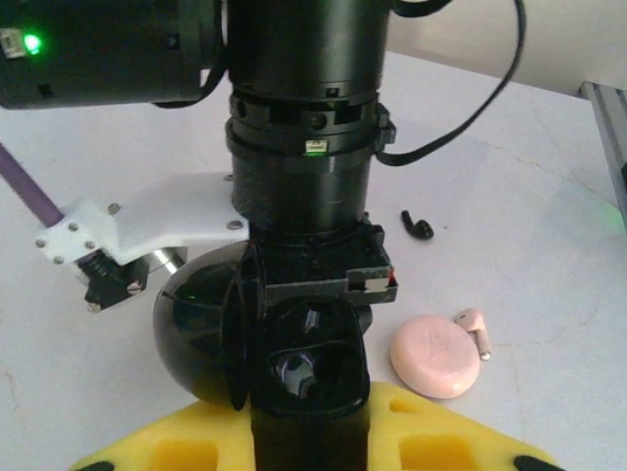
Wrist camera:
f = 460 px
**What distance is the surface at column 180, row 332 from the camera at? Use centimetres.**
about 7.0 centimetres

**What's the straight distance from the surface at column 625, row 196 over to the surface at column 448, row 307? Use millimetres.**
about 248 millimetres

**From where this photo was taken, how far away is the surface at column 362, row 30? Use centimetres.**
about 14.1 centimetres

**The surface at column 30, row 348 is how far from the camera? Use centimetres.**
about 24.4 centimetres

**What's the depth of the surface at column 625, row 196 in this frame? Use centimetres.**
about 42.3 centimetres

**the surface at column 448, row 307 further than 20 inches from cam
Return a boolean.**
false

